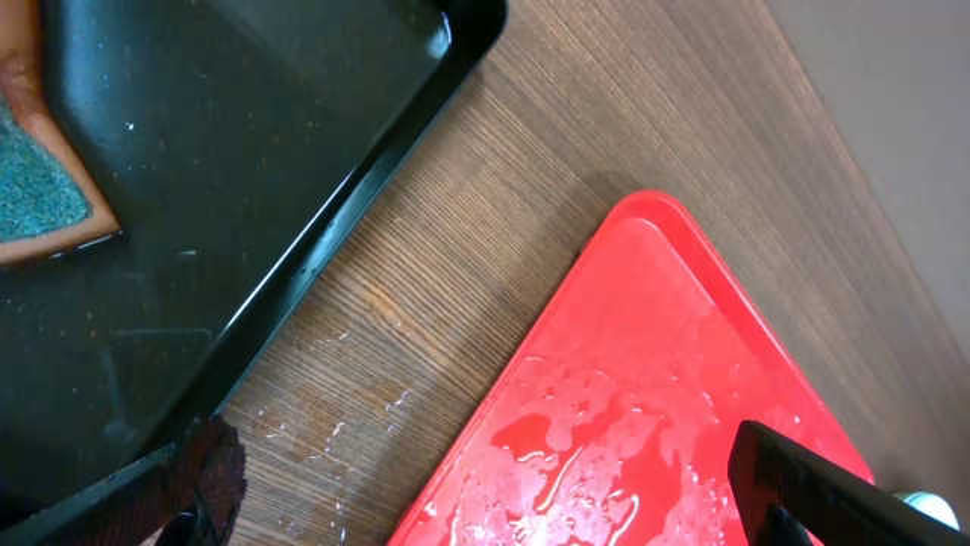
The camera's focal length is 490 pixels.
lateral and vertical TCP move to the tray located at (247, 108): 0.09m left, then 0.05m up
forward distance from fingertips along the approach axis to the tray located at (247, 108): 0.13m
